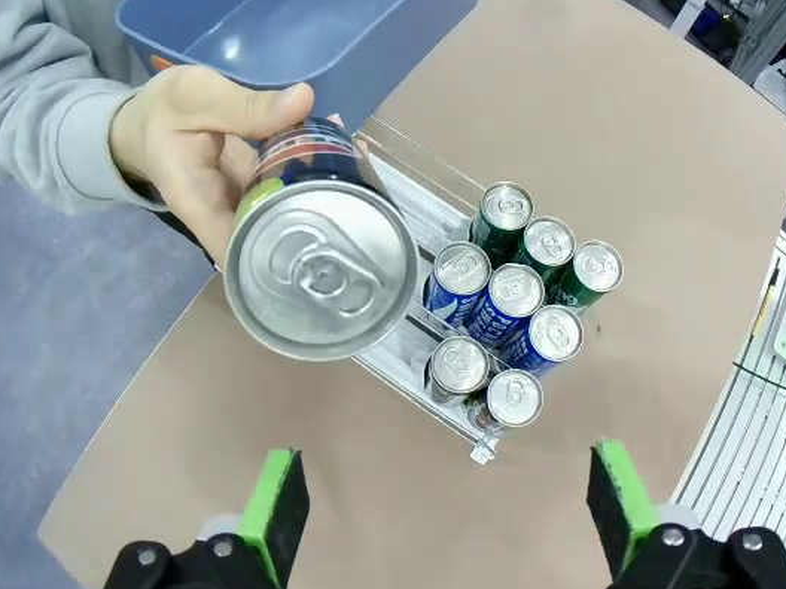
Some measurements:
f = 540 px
Operator: Edge to edge, how wide is the Pepsi can located at 457,280? Use a full sentence.
Robot: A grasp on the Pepsi can located at 457,280 requires a jaw opening of about 4.9 cm.
Operator: The Pepsi can located at 457,280 — depth? Use a full sentence.
Robot: The Pepsi can located at 457,280 is at a depth of 47.8 cm.
Operator: What's the camera depth reading for the bin? Use a full sentence.
Robot: Seen from the camera, the bin lies at a depth of 45.2 cm.
